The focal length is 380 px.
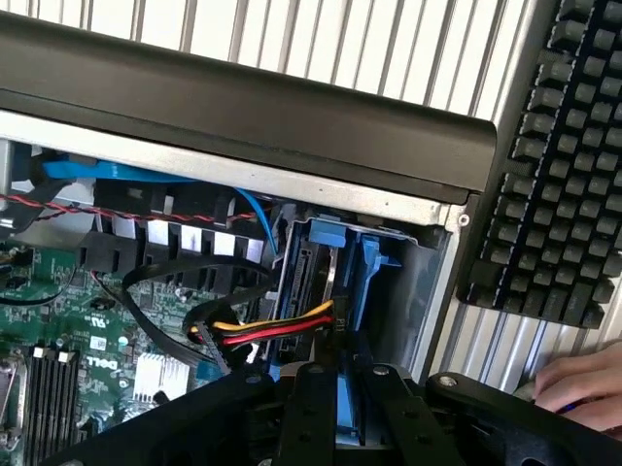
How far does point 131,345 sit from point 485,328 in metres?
0.323

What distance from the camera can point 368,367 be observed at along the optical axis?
11.5 cm

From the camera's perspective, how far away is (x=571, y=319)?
0.323 m

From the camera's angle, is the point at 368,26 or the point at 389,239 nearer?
the point at 389,239

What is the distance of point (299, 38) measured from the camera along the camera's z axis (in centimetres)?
31.3

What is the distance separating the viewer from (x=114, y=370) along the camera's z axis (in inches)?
13.31

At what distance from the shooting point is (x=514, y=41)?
31.6 cm

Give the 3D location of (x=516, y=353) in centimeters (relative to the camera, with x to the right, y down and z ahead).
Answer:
(19.8, 11.2, 36.4)

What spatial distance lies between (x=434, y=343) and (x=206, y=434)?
4.69 inches

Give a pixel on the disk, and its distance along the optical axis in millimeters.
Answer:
(370, 254), 195 millimeters

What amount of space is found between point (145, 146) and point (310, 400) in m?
0.119

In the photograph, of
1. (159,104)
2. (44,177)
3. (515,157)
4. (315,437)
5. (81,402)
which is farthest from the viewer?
(81,402)

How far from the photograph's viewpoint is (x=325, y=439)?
0.073 meters

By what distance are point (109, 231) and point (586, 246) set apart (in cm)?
36.2

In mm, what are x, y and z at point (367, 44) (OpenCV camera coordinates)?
(47, -160, 315)

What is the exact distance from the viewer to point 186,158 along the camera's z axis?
15.5 centimetres

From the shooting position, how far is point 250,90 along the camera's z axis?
15.0 centimetres

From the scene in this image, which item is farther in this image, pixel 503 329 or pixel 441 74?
pixel 503 329

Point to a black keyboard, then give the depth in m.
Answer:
(554, 165), 0.294 m
